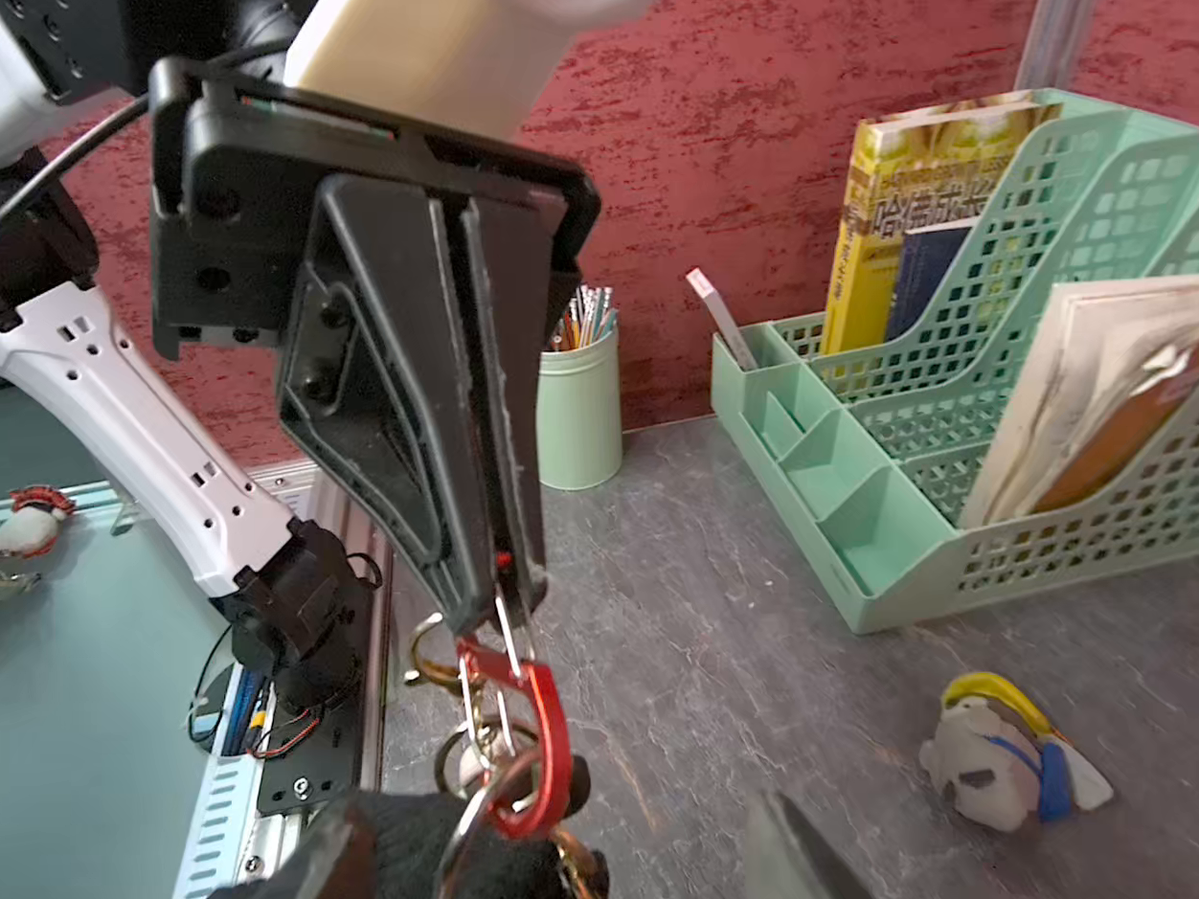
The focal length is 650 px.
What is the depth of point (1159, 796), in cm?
40.9
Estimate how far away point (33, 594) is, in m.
0.653
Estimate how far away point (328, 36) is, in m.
0.126
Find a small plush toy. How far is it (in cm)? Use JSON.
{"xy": [1004, 762], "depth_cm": 38.2}
